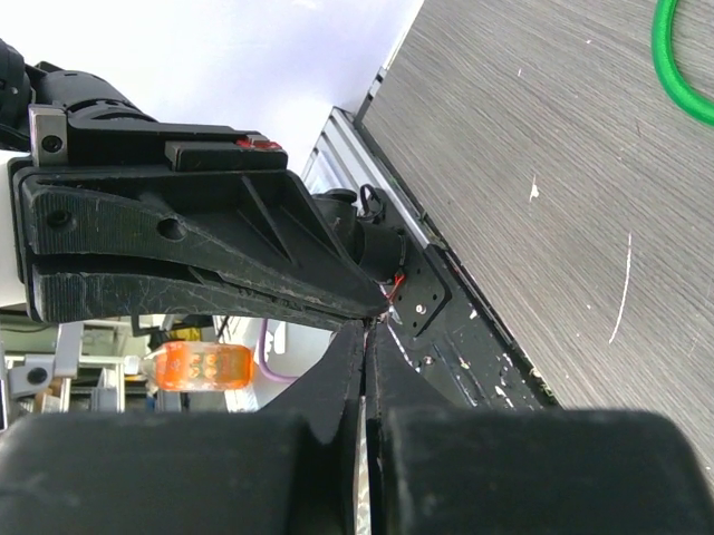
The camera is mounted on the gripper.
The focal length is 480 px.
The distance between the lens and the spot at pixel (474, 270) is 46 cm.
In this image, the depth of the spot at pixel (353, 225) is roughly 49 cm.
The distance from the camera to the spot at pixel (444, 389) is 46 cm.
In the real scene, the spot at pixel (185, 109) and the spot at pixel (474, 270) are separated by 47 cm, point to point.
